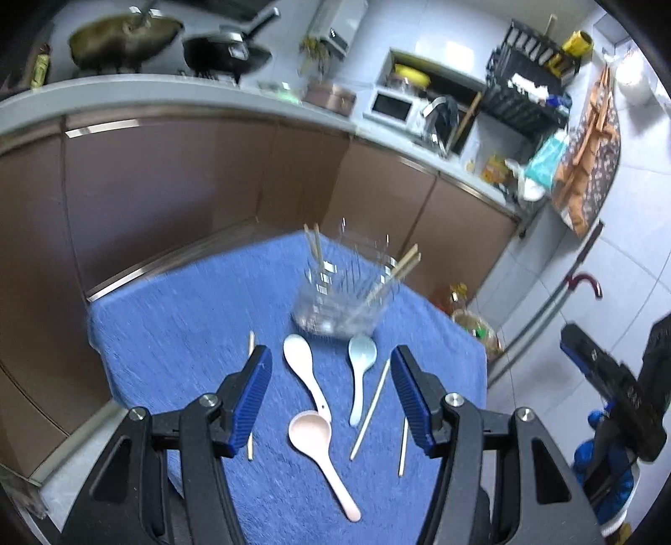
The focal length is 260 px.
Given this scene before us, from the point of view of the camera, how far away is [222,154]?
1.656ft

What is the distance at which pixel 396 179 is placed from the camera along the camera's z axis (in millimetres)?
1119

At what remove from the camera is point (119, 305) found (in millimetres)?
304

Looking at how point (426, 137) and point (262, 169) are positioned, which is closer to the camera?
point (262, 169)

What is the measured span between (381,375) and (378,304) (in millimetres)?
117

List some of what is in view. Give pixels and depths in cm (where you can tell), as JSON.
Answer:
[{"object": "white spoon", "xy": [304, 375], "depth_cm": 33.9}, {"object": "blue towel", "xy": [189, 319], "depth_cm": 35.2}, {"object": "pink spoon", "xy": [321, 455], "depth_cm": 25.1}, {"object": "clear glass holder", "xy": [342, 302]}, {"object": "light blue spoon", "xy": [360, 373], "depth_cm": 37.3}]

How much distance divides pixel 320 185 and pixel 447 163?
23.34 inches

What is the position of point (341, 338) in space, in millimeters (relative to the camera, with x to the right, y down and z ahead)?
(16, 93, 422)

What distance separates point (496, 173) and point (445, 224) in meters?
0.640

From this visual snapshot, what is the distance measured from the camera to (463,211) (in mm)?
1048

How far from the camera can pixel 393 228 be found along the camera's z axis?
123.3 cm

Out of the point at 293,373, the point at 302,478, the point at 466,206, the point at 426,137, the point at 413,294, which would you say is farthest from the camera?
the point at 426,137

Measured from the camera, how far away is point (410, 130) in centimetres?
138.8

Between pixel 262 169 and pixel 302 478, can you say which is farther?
pixel 262 169

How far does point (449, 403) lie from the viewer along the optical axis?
0.075 m

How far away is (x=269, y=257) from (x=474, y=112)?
1.566 metres

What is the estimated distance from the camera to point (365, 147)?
3.630ft

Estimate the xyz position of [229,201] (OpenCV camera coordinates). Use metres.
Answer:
(-0.273, -0.216, 0.624)
